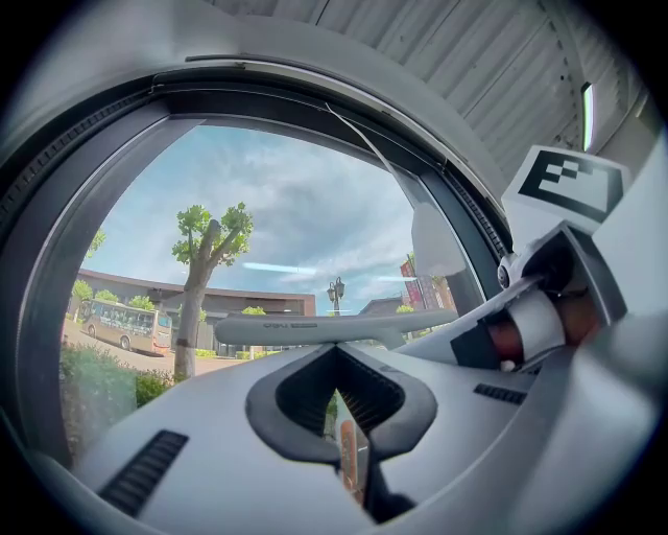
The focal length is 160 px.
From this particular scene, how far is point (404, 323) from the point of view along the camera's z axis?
13.1 cm

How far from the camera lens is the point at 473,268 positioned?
1.018ft

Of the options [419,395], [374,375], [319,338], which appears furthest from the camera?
[319,338]

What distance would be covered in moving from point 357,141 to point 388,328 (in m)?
0.442

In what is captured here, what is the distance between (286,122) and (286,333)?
0.452 m

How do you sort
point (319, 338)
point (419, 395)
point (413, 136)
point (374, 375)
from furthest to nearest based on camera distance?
point (413, 136) → point (319, 338) → point (374, 375) → point (419, 395)

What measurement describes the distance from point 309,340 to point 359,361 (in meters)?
0.044

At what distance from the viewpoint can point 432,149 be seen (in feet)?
1.175

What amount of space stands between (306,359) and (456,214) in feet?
1.596

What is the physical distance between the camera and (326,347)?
98 millimetres

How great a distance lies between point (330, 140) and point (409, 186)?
27.3 centimetres

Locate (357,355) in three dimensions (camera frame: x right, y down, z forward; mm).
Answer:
(14, 52, 85)

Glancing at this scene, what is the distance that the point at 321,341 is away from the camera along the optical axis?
11.1cm

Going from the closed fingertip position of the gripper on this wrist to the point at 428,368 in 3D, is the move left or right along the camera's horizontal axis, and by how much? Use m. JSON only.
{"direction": "right", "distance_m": 0.039}

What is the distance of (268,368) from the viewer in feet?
0.221

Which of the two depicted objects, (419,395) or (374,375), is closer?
(419,395)

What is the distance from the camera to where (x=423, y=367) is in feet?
0.212

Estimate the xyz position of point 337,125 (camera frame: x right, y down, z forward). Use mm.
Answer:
(10, -328, 296)

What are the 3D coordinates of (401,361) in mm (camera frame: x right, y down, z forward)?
(36, 50, 73)

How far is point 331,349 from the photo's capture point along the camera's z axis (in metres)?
0.097

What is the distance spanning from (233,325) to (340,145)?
457mm

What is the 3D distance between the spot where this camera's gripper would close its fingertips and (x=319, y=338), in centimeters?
1.8

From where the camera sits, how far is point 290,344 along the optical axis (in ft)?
0.342

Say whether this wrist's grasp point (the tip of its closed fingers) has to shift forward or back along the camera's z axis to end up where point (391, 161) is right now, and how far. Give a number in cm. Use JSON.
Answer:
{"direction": "forward", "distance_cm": 30.2}

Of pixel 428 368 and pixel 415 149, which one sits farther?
pixel 415 149

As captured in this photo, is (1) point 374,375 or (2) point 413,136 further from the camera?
(2) point 413,136

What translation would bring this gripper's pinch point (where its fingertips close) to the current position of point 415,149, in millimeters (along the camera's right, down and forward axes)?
(214, -368, 229)
